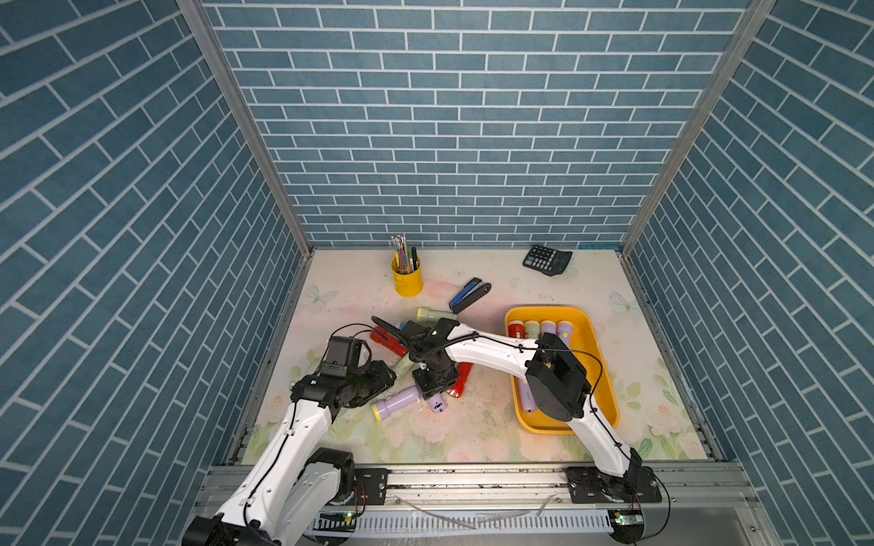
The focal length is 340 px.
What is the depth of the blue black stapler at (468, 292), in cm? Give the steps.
Edge pixels: (448, 304), (487, 281)
True size ≈ 14.9 cm
Apparent size = √((487 − 448)² + (304 − 281)²) = 45 px
Depth = focal length × true size ÷ apparent size = 340 × 14.9 ÷ 45 = 112.6 cm
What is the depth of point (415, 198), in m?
1.112
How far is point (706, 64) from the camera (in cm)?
81.8
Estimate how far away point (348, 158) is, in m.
1.005
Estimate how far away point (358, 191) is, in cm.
109.1
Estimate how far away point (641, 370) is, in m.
0.949
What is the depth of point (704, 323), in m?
0.894
